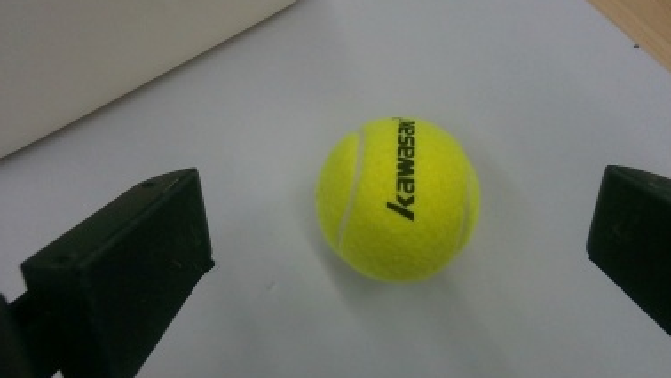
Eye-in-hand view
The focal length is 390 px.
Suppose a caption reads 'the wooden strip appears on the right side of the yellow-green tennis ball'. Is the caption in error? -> no
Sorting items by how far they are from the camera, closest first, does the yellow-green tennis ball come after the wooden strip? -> no
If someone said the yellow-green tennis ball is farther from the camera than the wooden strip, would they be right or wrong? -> wrong
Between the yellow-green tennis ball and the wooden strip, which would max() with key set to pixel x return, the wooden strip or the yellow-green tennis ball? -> the wooden strip
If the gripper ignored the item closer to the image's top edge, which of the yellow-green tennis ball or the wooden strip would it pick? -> the yellow-green tennis ball
